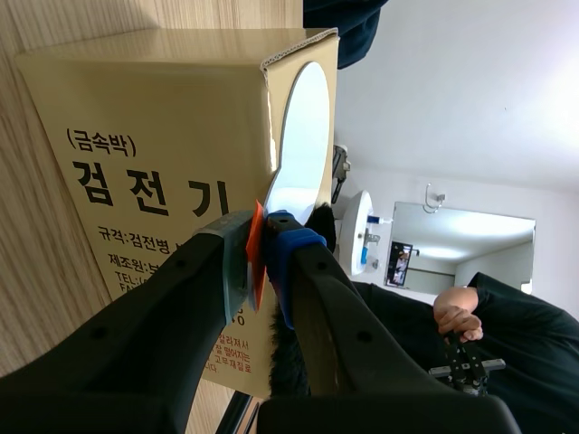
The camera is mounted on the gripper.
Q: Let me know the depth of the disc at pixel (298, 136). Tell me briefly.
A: Estimated at 5.5 inches.
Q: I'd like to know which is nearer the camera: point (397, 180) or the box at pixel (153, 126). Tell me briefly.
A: The box at pixel (153, 126) is nearer the lens.
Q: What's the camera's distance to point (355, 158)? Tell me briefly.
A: That's 97.4 inches.
